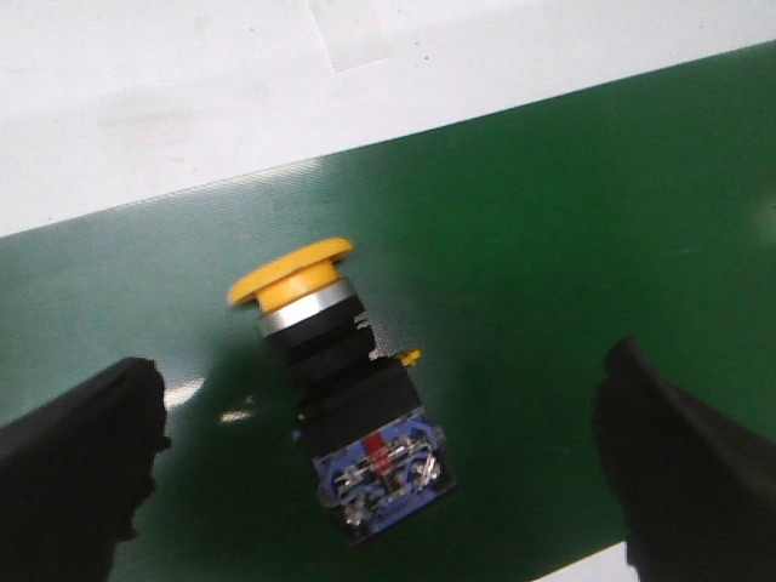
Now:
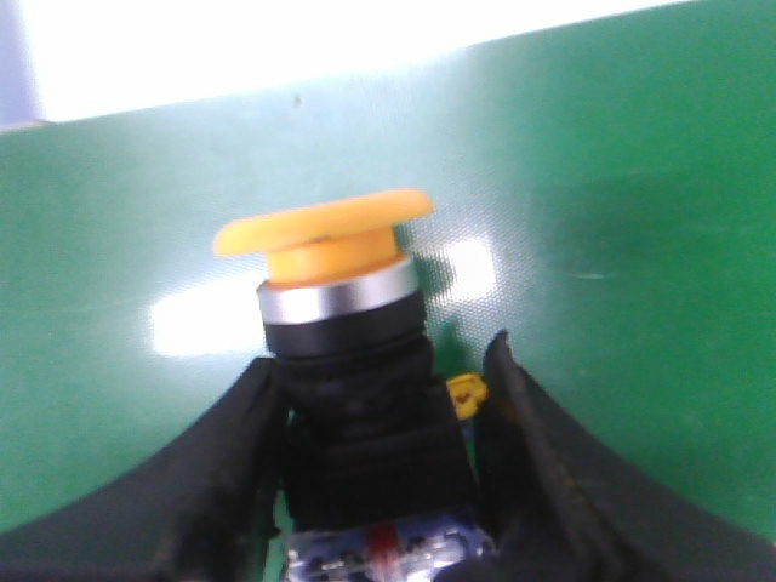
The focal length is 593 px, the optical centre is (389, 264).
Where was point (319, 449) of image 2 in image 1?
moved
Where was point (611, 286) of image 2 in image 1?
hidden
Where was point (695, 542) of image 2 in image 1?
on the gripper
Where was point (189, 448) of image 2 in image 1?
on the gripper
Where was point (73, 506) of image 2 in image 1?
on the gripper
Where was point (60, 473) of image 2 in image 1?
out of view
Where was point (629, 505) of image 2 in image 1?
on the gripper
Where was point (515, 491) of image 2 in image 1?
on the gripper
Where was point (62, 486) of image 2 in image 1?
out of view
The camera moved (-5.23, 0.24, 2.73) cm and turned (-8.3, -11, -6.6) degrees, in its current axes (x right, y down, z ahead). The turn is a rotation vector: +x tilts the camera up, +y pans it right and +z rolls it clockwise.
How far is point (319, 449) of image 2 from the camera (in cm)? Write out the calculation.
Match in image 1: it moved, so can't triangulate
Depth ≈ 10.8 cm
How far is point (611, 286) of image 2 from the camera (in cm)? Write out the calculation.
Match in image 1: hidden, so can't triangulate
Depth ≈ 17.1 cm
